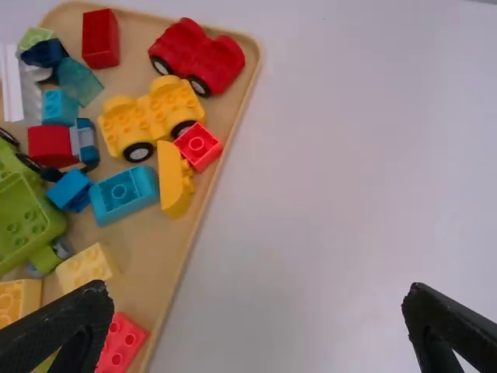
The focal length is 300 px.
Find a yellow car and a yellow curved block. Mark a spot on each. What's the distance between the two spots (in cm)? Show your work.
Yellow car: at (132, 123), depth ≈ 28.4 cm
Yellow curved block: at (176, 186), depth ≈ 25.1 cm
Difference across the image ≈ 7.8 cm
Depth difference = 28.4 - 25.1 = 3.3 cm
Total distance = √(difference across the image² + depth difference²) = √(7.8² + 3.3²) = 8.5 cm
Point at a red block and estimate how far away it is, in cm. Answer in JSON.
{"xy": [101, 30], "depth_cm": 32.6}
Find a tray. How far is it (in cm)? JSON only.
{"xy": [149, 245], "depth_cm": 26.9}
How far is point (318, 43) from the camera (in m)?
0.334
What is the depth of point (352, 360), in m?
0.232
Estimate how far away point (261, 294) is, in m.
0.252
